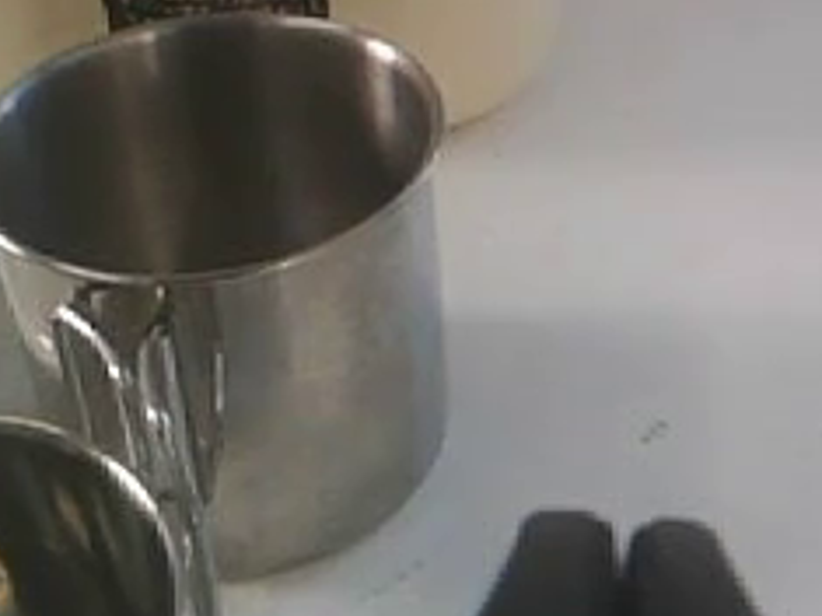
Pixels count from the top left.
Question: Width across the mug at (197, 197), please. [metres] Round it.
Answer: The mug at (197, 197): about 0.08m.

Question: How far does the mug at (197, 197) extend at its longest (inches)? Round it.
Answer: Looks like 5in.

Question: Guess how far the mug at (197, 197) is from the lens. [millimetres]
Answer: Looks like 388mm.

